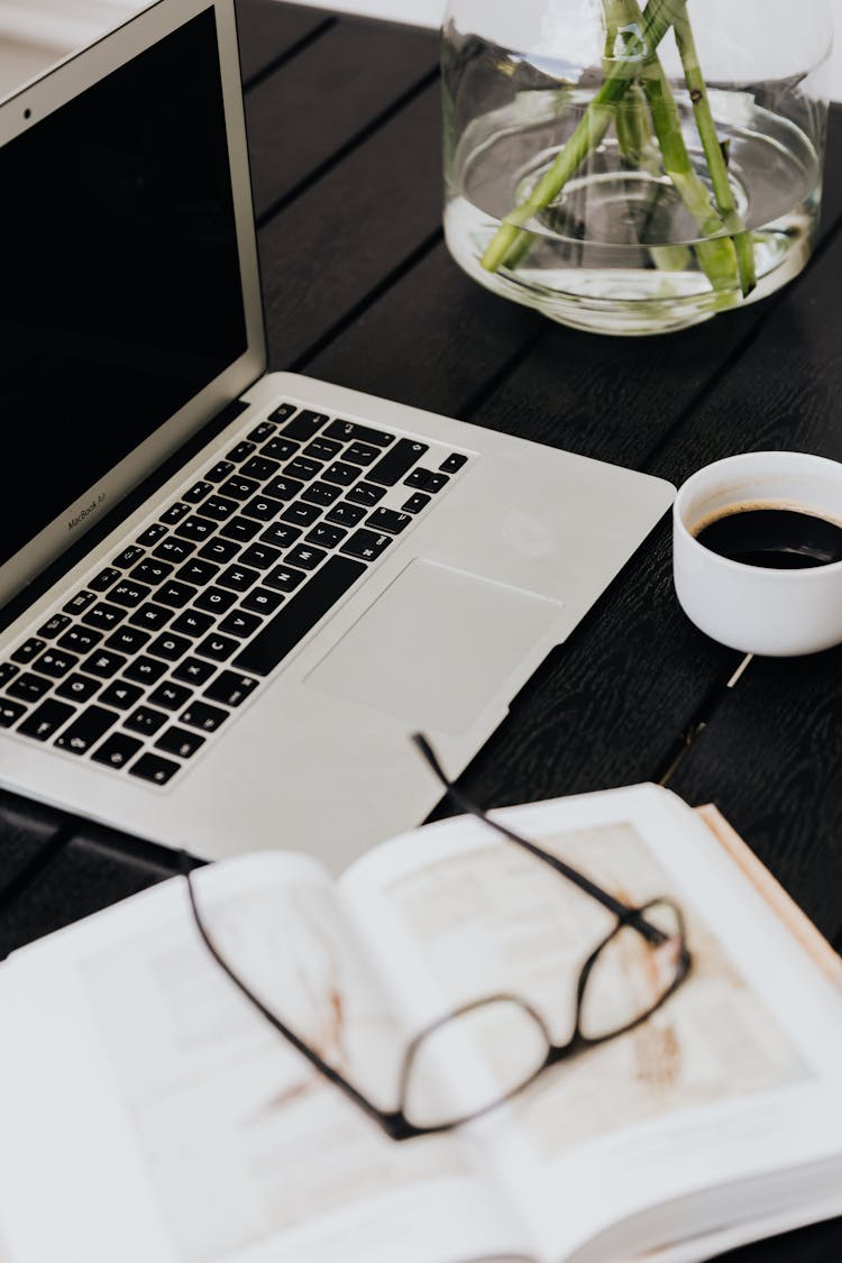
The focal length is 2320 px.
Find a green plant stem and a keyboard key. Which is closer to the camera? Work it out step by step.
Green plant stem: at (713, 154), depth ≈ 126.3 cm
Keyboard key: at (298, 616), depth ≈ 114.0 cm
Comparison: 114.0 < 126.3
Closer: keyboard key
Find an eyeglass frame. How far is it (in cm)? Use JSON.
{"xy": [554, 1051], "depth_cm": 90.1}
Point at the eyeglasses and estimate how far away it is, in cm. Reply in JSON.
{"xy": [510, 1017], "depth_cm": 91.2}
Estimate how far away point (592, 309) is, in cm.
131.5
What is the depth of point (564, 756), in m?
1.082
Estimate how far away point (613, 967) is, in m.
0.931
